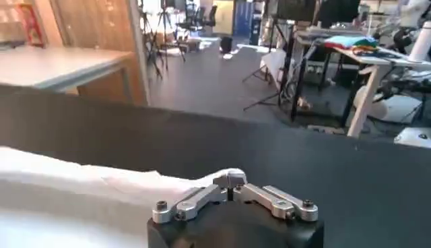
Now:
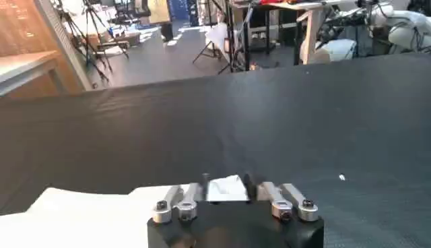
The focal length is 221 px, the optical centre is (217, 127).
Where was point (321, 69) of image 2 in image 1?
[369, 152]
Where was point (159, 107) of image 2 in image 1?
[211, 149]
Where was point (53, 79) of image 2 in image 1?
[122, 76]
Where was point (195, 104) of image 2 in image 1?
[242, 155]
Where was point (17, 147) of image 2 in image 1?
[94, 152]
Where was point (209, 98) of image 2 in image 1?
[255, 153]
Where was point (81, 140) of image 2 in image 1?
[143, 162]
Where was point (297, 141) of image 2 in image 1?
[326, 230]
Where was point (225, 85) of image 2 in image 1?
[272, 143]
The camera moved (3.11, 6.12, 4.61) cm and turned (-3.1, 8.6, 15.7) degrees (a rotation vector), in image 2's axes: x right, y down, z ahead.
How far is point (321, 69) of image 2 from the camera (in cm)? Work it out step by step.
Same point in image 1: (369, 152)
Lens distortion: small
With the camera's turn undone = (369, 152) rotated by (3.1, -8.6, -15.7) degrees = (324, 104)
Parallax in y = 104 - 69 = 35 px
Pixels from centre = 104 - 127 = -23 px
Depth = (focal length · move down - pixels from centre · move ahead) / parallax = (221 · 6.12 - (-23) · 4.61) / 35 = (1352.52 - (-106.03)) / 35 = 1458.55 / 35 = 41.7 cm
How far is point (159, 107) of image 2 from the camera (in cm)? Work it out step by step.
Same point in image 1: (211, 149)
Lens distortion: small
With the camera's turn undone = (211, 149) rotated by (3.1, -8.6, -15.7) degrees = (183, 143)
Parallax in y = 143 - 107 = 36 px
Pixels from centre = 143 - 127 = 16 px
Depth = (focal length · move down - pixels from centre · move ahead) / parallax = (221 · 6.12 - 16 · 4.61) / 36 = (1352.52 - 73.76) / 36 = 1278.76 / 36 = 35.5 cm
